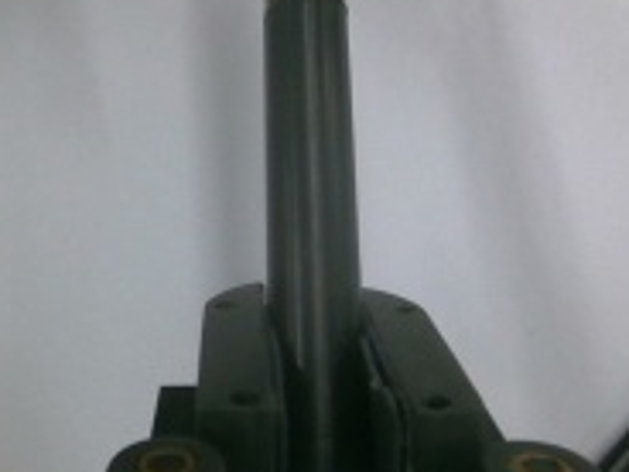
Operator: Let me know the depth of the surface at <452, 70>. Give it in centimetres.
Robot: About 18.9 cm
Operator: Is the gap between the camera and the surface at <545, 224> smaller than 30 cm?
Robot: Yes
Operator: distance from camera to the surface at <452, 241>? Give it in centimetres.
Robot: About 17.3 cm
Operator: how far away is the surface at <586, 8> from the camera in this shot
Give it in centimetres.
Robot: About 19.4 cm
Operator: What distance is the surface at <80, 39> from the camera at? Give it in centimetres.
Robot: About 19.4 cm
